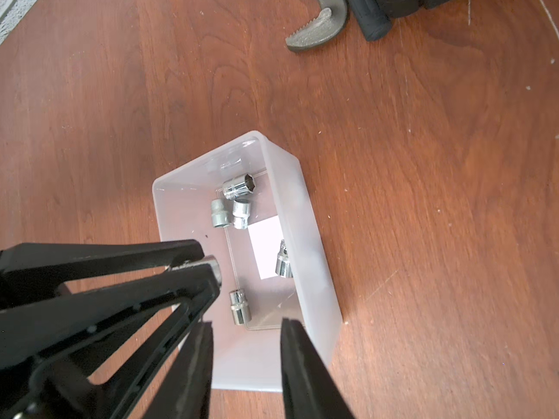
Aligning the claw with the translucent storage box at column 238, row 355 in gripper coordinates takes 9 millimeters left and 127 millimeters down.
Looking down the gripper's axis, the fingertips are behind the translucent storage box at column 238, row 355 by 78 millimeters.
